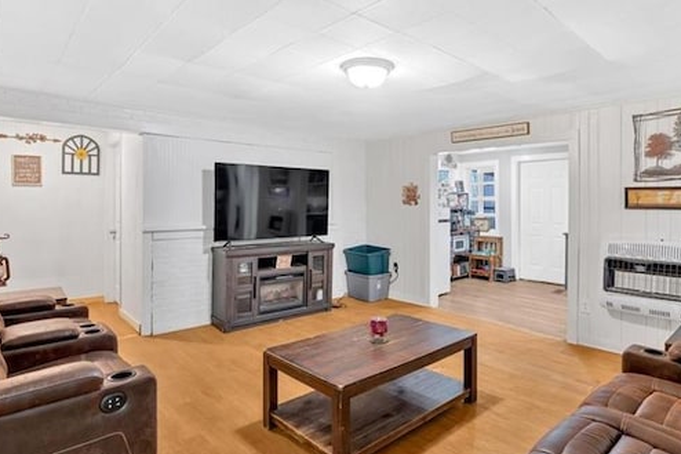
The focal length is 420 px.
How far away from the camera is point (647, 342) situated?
11.8 feet

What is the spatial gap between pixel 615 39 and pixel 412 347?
83.4 inches

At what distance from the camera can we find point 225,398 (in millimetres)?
2979

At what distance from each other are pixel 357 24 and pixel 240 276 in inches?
124

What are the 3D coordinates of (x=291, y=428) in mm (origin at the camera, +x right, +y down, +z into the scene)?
(-272, 1131, 2399)

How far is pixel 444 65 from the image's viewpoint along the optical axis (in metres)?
2.72

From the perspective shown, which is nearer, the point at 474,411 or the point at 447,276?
the point at 474,411

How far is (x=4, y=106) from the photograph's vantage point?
3567 mm

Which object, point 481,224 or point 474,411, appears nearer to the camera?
point 474,411

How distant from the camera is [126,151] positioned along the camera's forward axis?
16.1 ft

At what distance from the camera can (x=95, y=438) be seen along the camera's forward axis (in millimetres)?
1747

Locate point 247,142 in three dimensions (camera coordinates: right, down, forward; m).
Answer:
(-1.10, -1.01, 5.01)

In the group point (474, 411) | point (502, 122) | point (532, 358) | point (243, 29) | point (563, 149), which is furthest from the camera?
point (563, 149)

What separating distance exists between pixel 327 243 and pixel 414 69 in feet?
9.70

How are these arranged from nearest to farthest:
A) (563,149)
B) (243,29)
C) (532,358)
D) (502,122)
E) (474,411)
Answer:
(243,29)
(474,411)
(532,358)
(502,122)
(563,149)

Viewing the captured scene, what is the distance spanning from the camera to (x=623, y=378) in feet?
6.77

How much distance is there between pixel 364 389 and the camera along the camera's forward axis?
2.15 meters

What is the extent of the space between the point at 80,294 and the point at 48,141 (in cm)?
203

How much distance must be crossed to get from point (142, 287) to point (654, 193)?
488 cm

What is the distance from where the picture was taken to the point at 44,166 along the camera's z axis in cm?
542

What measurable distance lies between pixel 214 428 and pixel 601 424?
2067 millimetres

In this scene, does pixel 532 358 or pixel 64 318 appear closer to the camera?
pixel 64 318

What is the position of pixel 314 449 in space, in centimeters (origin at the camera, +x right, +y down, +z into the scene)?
(-13, 119, 229)
